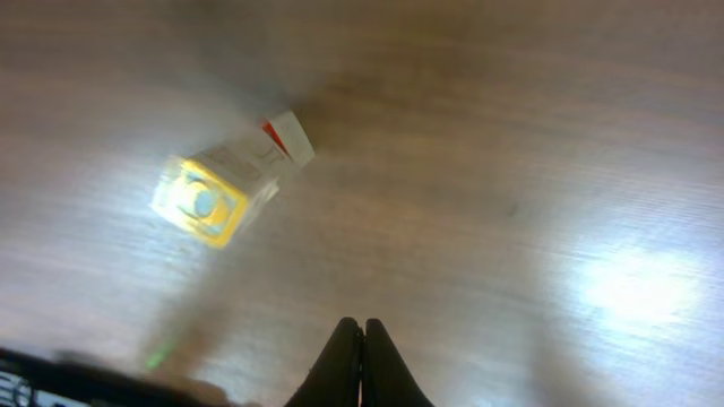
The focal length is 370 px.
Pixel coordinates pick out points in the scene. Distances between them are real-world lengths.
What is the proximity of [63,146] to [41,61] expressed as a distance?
2.29 inches

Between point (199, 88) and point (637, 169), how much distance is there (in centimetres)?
25.0

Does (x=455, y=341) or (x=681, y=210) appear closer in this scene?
(x=681, y=210)

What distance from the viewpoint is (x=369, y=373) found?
0.066 meters

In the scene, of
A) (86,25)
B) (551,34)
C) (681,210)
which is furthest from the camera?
(86,25)

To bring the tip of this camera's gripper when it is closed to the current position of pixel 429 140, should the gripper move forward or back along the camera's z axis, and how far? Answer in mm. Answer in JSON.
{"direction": "forward", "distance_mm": 111}

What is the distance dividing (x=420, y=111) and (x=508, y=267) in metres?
0.112

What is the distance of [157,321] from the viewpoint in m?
0.327

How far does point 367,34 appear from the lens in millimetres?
190

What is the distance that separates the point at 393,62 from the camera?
0.632ft

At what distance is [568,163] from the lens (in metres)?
0.195

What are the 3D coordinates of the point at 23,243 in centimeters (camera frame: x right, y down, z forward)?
(-29.8, 3.7, 32.2)

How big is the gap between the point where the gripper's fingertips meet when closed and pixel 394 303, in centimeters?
17.1

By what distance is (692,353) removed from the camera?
0.737ft

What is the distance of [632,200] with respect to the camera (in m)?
0.195

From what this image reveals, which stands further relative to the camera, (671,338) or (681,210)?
(671,338)

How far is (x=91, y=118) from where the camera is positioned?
25.0 centimetres

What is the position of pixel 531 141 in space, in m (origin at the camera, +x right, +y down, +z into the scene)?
(0.092, -0.032, 0.194)

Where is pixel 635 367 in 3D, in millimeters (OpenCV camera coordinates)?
(181, 109, 238)

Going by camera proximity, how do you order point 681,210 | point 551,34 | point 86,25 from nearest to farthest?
1. point 551,34
2. point 681,210
3. point 86,25

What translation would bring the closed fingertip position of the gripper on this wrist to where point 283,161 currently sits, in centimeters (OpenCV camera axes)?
(-3.9, -5.6, 9.5)

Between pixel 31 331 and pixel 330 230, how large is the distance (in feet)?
1.210

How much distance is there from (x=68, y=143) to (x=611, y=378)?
41.5cm

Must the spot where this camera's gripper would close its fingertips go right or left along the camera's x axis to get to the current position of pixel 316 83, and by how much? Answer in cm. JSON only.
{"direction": "left", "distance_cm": 2.4}

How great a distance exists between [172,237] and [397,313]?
17.9 cm

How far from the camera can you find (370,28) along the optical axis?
0.618ft

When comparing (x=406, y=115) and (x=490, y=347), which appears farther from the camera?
(x=490, y=347)
